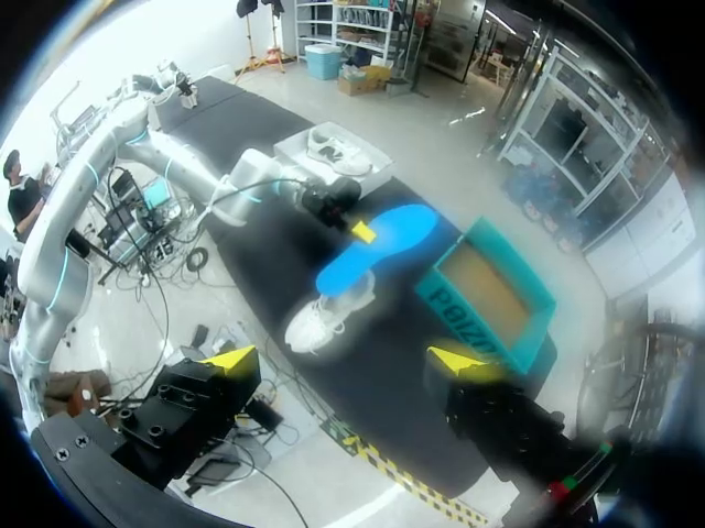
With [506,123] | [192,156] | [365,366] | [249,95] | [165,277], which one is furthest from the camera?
[506,123]

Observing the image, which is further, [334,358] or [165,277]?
[165,277]

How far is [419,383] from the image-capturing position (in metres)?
0.562

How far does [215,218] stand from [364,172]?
0.583 meters

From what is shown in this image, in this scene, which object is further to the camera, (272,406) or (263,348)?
(263,348)

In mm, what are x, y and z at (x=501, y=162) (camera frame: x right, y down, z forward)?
(1964, -1315, 2219)

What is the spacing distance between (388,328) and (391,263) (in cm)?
20.1

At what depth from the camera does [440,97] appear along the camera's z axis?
9.404 feet

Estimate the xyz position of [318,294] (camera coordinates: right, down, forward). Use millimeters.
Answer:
(-76, 79, 660)

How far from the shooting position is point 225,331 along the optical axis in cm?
120.3

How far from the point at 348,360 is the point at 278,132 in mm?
1050

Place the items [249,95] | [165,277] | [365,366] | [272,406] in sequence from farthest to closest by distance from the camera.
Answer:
1. [165,277]
2. [249,95]
3. [272,406]
4. [365,366]

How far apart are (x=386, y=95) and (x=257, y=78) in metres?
2.499

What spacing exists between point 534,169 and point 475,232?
183.3 cm

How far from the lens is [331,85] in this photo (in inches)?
110.85

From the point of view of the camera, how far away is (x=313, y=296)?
0.655 meters

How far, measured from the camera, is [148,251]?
1465mm

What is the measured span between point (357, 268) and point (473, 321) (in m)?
0.348

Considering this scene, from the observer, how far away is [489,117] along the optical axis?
277.4 cm

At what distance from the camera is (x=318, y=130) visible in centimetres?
83.6

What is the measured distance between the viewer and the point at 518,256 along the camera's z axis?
0.578 meters

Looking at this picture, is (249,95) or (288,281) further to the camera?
(249,95)

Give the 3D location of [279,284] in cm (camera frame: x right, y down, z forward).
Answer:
(-19.5, 5.2, 66.5)
